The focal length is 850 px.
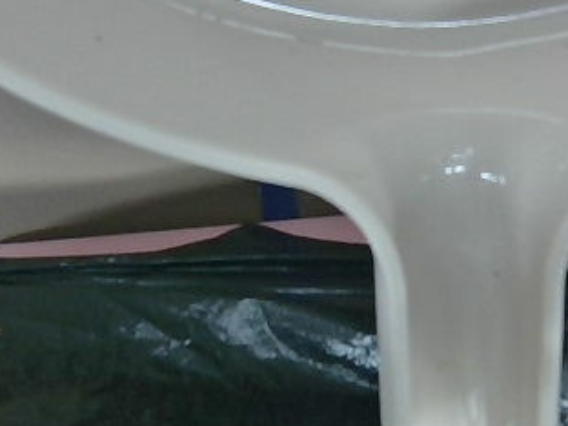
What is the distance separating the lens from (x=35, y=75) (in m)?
0.14

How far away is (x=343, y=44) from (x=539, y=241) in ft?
0.22

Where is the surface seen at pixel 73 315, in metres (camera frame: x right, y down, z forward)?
(-0.050, 0.025, 0.214)

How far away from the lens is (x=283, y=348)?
0.19 meters

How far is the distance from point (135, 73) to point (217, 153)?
0.91 inches

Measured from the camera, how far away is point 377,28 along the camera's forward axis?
184mm

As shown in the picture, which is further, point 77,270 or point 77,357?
point 77,270

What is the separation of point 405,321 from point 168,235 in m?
0.13

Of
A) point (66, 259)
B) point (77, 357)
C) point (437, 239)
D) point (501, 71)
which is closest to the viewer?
point (437, 239)

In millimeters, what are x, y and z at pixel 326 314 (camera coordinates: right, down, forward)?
(9, 23, 190)

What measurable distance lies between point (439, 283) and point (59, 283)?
119 millimetres

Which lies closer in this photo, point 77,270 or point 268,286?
point 268,286

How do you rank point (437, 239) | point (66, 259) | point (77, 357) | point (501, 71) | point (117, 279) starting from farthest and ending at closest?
point (66, 259) → point (117, 279) → point (77, 357) → point (501, 71) → point (437, 239)

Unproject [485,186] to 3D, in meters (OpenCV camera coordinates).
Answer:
(0.034, -0.005, 0.143)

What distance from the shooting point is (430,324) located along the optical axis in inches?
5.48

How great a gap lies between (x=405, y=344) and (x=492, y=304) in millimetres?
16

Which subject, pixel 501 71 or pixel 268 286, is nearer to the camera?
pixel 501 71

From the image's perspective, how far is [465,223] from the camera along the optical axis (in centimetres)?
14.1

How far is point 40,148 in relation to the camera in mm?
253

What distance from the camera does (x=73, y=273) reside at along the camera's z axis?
0.23m

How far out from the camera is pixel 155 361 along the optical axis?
19.8 cm

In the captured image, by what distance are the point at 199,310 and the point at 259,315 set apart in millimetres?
15

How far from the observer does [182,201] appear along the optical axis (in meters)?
0.26
